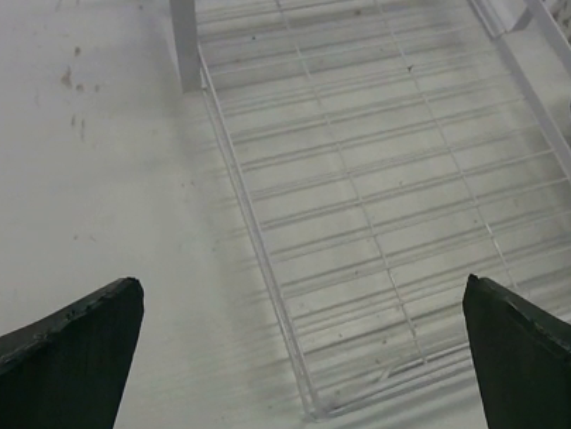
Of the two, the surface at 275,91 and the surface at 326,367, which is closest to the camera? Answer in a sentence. The closer one is the surface at 326,367.
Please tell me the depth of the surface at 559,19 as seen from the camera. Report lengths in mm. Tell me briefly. Roughly 511 mm.
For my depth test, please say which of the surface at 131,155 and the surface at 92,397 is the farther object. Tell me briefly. The surface at 131,155, by depth.
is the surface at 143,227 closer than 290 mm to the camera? Nope.
